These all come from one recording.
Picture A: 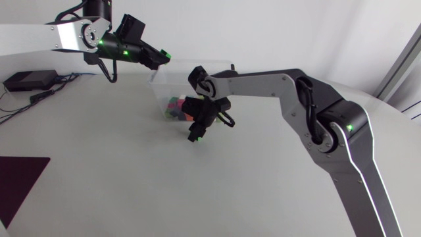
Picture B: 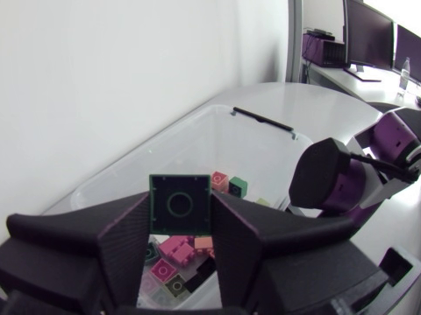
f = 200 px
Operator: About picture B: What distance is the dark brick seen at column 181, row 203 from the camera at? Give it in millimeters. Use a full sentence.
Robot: From the lens, the dark brick seen at column 181, row 203 is about 103 mm away.
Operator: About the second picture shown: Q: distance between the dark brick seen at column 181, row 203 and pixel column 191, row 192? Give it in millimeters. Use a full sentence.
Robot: The vector from the dark brick seen at column 181, row 203 to pixel column 191, row 192 has a length of 8 mm.
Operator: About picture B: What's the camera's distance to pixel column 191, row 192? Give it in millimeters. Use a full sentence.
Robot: The estimated depth of pixel column 191, row 192 from the camera is 104 mm.
